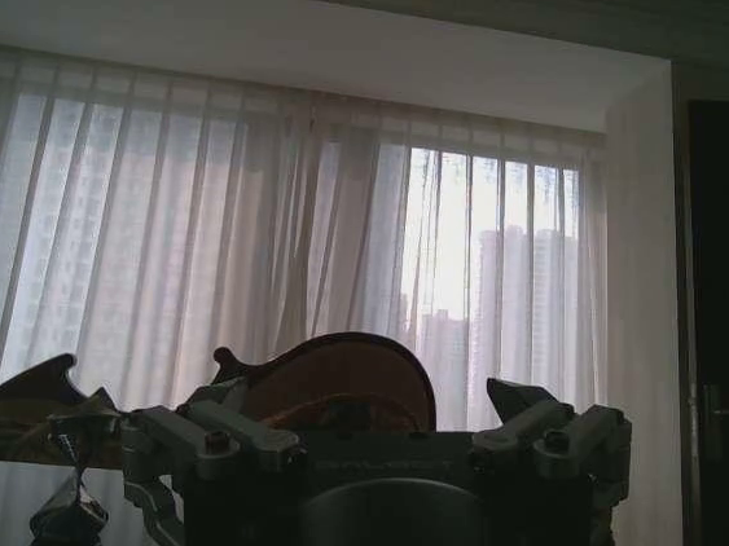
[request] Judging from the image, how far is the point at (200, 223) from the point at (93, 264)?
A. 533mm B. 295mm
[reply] A
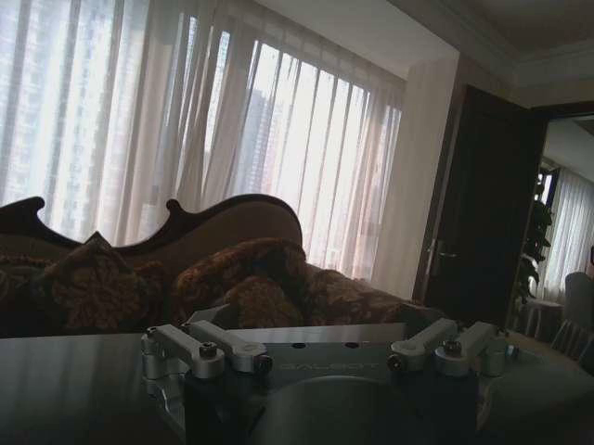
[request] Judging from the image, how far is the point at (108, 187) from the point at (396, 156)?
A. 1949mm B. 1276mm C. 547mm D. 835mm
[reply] A
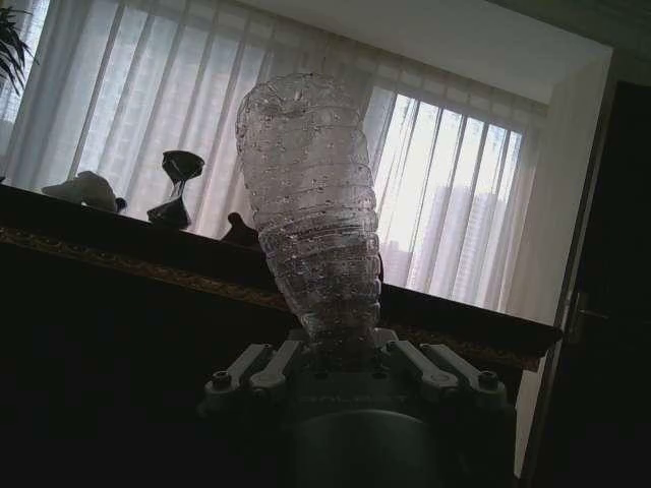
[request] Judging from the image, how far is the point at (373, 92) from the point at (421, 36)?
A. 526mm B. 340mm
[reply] A
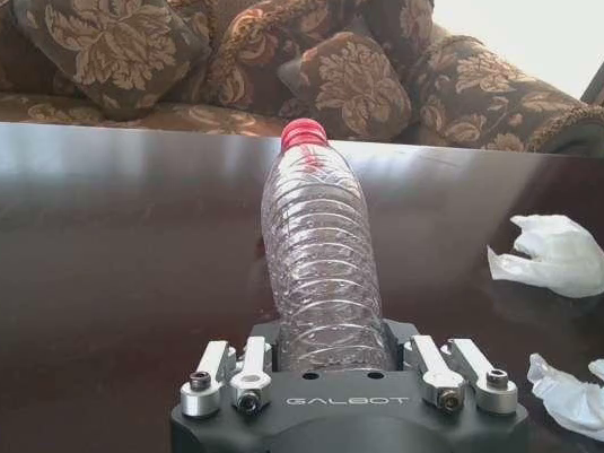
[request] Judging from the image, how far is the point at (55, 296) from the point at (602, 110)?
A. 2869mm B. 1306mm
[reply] B
